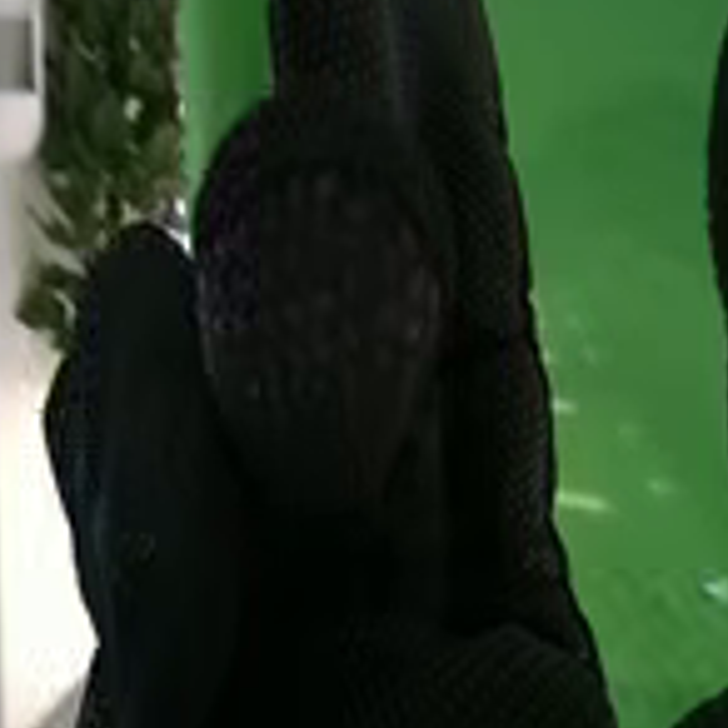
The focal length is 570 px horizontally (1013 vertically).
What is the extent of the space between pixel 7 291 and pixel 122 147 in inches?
23.71

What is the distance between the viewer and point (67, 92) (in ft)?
7.93

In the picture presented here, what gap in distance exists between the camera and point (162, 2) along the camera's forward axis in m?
2.50

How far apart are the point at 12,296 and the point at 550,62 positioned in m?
2.34

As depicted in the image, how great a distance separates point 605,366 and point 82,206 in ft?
7.51

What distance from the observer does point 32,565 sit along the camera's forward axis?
2539mm

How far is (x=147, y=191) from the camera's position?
2.51 metres

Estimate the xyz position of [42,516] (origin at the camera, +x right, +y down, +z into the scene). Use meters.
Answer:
(-1.499, 0.398, 2.573)

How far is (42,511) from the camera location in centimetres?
257.2

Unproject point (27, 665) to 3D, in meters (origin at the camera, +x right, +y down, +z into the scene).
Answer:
(-1.541, 0.776, 2.536)

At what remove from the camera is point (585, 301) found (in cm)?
101.3

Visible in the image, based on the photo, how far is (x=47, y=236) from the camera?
2.51 m

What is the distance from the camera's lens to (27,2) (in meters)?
2.13

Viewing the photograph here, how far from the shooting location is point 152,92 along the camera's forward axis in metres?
2.48

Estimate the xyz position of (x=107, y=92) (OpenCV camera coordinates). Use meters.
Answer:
(-1.139, -0.678, 2.423)
